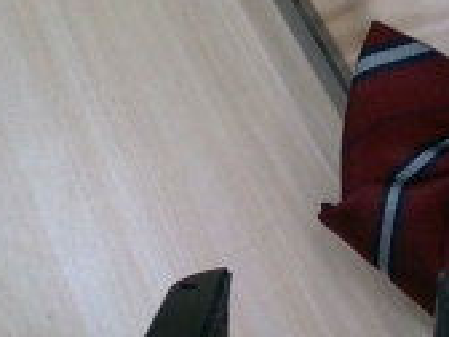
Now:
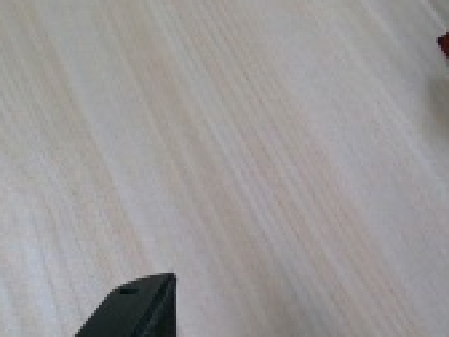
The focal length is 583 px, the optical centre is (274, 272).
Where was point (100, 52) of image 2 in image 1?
[68, 196]
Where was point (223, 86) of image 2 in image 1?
[160, 229]
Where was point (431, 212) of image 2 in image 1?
out of view
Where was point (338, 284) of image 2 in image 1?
out of view
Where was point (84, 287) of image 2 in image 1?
out of view
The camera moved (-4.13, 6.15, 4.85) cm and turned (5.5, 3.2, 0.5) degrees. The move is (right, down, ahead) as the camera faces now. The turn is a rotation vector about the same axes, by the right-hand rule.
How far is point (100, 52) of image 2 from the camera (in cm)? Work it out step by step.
Same point in image 1: (68, 196)
Lens distortion: small
Without the rotation = (68, 196) rotated by (-5.5, -3.2, -0.5) degrees = (32, 253)
Shift in y = 253 − 52 = 201 px
Pixels from centre = 253 − 272 = -19 px
Depth = (focal length × move down − pixels from centre × move ahead) ÷ shift = (583 × 6.15 − (-19) × 4.85) ÷ 201 = (3585.45 − (-92.15)) ÷ 201 = 3677.6 ÷ 201 = 18.3 cm
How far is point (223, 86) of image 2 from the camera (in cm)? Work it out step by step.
Same point in image 1: (160, 229)
Lens distortion: small
Without the rotation = (160, 229) rotated by (-5.5, -3.2, -0.5) degrees = (126, 286)
Shift in y = 286 − 86 = 200 px
Pixels from centre = 286 − 272 = 14 px
Depth = (focal length × move down − pixels from centre × move ahead) ÷ shift = (583 × 6.15 − 14 × 4.85) ÷ 200 = (3585.45 − 67.9) ÷ 200 = 3517.55 ÷ 200 = 17.6 cm
